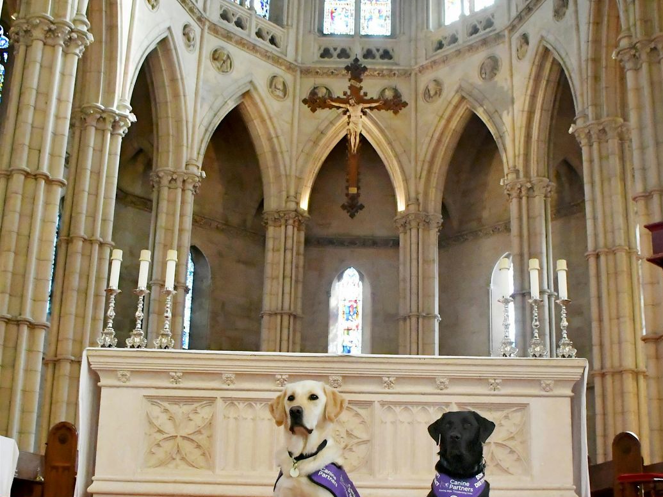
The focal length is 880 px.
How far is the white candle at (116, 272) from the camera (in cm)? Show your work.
Edge pixels: (117, 248), (112, 289)
Real size: about 40.2 cm
Apparent size = sqrt((117 - 112)^2 + (289 - 248)^2) = 41 px
Distance = focal length * real size / apparent size = 880 * 40.2 / 41 = 862.8 cm
